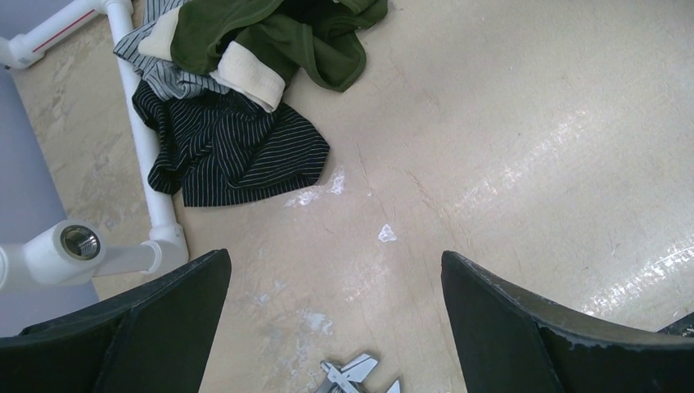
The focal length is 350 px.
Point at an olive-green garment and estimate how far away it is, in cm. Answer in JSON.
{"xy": [297, 34], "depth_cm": 32.4}
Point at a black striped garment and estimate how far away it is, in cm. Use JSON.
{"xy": [241, 155], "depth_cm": 36.2}
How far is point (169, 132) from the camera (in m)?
0.39
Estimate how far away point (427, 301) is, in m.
0.32
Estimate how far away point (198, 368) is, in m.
0.12
